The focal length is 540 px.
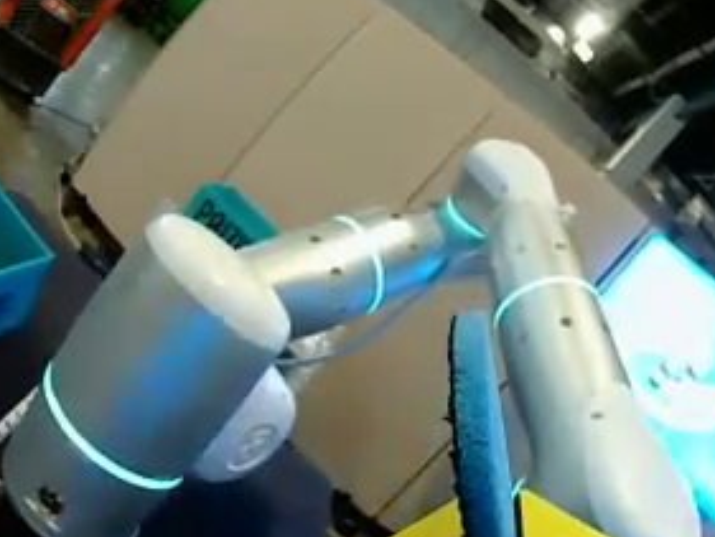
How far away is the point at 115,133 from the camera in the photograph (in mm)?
2610

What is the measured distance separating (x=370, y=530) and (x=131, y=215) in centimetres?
190.4

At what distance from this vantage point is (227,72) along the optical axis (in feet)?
8.070

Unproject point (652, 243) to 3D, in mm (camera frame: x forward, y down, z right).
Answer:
(1745, -101, 1063)

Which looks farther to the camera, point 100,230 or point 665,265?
point 100,230

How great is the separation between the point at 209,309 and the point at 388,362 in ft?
6.695

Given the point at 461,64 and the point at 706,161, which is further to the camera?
the point at 706,161

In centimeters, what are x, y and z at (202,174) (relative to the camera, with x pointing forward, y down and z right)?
(247.7, -43.9, -75.6)

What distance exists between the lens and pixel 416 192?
87.72 inches

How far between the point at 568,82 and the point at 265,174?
6425 mm

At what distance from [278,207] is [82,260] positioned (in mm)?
1347

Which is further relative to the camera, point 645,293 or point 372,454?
point 372,454

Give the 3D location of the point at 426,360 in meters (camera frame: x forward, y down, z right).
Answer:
(2.194, 0.378, 0.279)

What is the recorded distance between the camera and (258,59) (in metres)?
2.426

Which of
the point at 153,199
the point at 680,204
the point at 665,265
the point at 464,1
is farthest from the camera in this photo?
the point at 464,1

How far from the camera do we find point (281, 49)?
7.876 feet

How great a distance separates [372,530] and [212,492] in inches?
67.26

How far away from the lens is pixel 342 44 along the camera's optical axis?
2.334 metres

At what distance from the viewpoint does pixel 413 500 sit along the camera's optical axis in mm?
2246

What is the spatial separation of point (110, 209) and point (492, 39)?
6621mm

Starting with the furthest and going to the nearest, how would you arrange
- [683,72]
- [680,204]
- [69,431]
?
[680,204], [683,72], [69,431]

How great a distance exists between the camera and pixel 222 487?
2.775 feet

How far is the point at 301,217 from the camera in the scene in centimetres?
234.7
